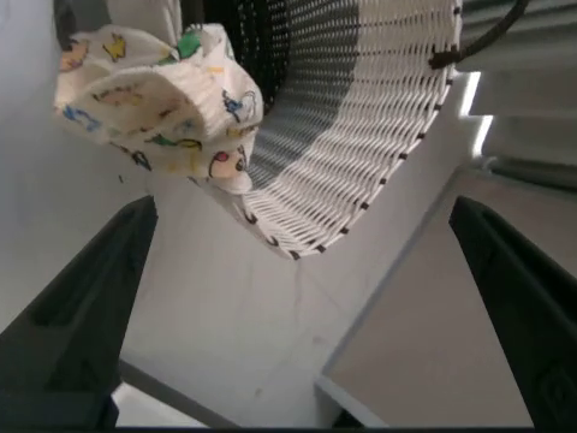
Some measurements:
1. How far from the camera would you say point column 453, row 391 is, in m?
0.946 m.
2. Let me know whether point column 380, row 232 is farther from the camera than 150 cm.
No.
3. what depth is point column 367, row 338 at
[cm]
113.0 cm.
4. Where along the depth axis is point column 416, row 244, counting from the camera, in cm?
121.7 cm.
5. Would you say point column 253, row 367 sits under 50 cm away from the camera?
No.
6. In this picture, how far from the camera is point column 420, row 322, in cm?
107.7 cm.
